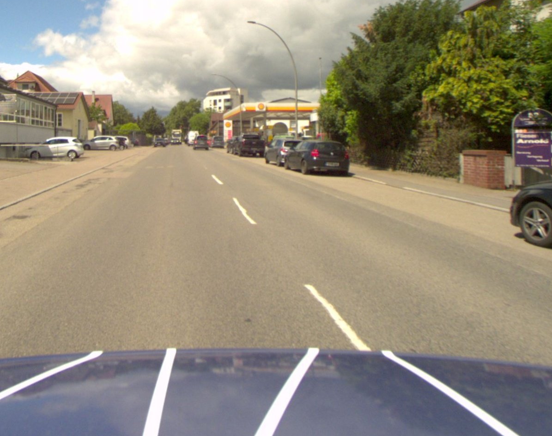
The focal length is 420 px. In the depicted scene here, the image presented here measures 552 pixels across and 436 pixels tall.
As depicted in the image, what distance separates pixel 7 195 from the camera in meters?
10.3

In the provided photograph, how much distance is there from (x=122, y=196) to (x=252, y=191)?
386 cm

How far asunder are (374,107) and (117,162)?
15.3 metres

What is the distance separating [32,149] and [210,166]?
13.8 m

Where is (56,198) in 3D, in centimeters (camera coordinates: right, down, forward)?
(-603, -44, 1061)

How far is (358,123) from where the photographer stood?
21461mm

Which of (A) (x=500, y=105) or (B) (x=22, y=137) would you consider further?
(B) (x=22, y=137)

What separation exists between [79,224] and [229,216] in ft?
9.92

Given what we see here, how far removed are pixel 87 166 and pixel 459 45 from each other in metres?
17.3

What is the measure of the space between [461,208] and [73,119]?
38.9m

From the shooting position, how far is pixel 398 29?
1724 centimetres

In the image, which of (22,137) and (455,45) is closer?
(455,45)

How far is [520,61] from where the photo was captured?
1447 centimetres

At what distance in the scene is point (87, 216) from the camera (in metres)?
8.33

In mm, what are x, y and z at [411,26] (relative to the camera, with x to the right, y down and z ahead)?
(5042, -7401, 16886)

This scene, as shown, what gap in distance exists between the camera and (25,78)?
179 feet

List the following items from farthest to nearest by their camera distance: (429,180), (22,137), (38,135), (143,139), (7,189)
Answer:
(143,139) > (38,135) > (22,137) > (429,180) > (7,189)

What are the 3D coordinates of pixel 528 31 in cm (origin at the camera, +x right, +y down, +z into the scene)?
(798, -622, 1531)

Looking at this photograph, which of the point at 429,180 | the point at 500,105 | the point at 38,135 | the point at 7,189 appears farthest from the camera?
the point at 38,135

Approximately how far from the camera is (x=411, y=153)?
1757 centimetres

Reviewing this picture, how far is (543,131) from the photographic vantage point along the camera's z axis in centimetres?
1458

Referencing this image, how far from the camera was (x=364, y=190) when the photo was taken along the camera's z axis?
14.3m

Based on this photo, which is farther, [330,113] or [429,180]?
[330,113]
